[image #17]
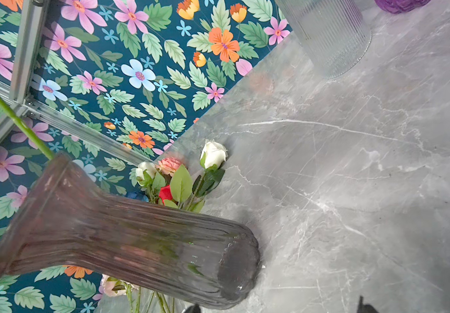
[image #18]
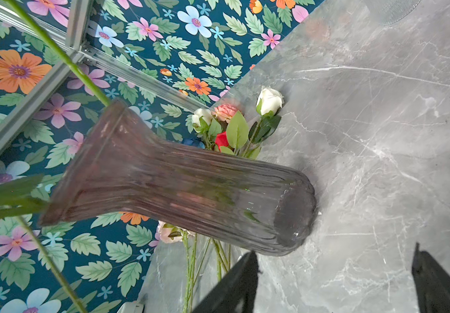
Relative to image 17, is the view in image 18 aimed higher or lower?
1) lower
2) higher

1

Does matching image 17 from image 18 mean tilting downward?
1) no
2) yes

1

